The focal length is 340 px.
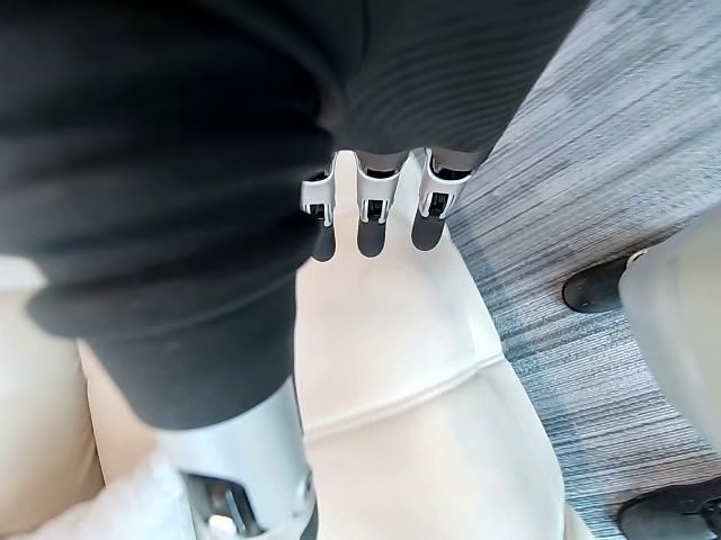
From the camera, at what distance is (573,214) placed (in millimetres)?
506

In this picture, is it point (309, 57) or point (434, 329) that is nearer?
point (309, 57)

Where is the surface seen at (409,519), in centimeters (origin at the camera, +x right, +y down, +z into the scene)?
(4.1, 16.8, 24.4)

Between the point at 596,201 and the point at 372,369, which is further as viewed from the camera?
the point at 596,201

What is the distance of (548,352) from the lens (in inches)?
21.53

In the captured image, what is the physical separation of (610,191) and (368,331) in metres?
0.444

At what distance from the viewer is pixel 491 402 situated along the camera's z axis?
12.03 inches

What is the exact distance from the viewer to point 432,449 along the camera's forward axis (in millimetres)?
255

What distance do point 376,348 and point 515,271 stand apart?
372 millimetres

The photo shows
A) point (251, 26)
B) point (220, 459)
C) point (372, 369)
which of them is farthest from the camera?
point (372, 369)

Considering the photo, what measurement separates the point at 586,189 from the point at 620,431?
358 millimetres

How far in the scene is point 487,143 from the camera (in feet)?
0.307

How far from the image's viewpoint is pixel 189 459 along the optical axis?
2.75 inches

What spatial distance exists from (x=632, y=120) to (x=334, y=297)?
508mm

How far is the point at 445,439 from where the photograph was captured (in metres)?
0.260

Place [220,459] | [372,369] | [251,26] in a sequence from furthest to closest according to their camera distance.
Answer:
[372,369] → [220,459] → [251,26]

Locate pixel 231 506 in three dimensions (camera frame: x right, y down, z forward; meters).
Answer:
(-0.026, 0.048, 0.074)

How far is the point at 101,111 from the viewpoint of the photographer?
0.042 m

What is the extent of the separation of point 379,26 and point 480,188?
0.572 meters

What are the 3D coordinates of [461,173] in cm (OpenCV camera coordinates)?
(4.2, -4.3, 13.3)

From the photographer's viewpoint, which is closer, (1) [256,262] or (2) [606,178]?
(1) [256,262]

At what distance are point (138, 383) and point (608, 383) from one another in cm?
62.4

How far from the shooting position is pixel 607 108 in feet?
1.596
